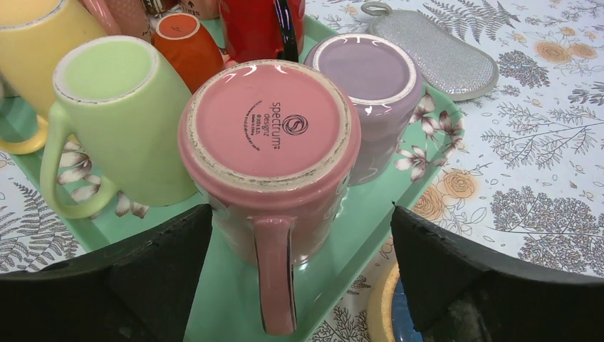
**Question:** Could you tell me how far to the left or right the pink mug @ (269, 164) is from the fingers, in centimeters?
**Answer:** For the pink mug @ (269, 164): 1.1 cm to the left.

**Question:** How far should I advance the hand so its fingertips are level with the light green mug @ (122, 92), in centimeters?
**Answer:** 5.7 cm.

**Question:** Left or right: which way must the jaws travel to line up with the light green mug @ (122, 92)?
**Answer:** From what I can see, left.

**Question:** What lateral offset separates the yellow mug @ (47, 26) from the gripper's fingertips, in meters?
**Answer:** About 0.160 m to the left, I think.

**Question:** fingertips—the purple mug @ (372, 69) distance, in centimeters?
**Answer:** Something like 11.8 cm.

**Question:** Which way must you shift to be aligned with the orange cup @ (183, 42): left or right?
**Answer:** Left, that's it.

